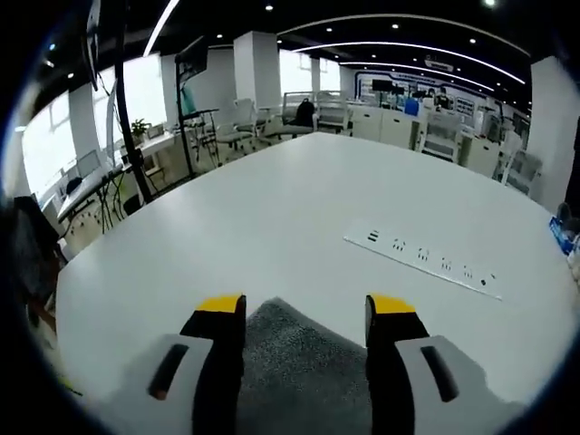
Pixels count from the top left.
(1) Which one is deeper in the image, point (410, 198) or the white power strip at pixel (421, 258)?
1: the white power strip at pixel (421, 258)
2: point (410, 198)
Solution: 2
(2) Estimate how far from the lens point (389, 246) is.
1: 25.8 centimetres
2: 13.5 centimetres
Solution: 1
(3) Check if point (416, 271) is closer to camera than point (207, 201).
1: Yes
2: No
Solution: 1
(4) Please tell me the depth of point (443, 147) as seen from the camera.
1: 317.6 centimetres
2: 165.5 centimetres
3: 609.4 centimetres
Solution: 2
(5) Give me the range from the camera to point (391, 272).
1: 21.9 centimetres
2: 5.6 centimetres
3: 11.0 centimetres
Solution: 1
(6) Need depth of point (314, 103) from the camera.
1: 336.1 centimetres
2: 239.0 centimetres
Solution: 2
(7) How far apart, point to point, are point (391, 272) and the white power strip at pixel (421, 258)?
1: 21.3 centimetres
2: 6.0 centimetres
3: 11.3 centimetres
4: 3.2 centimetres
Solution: 2
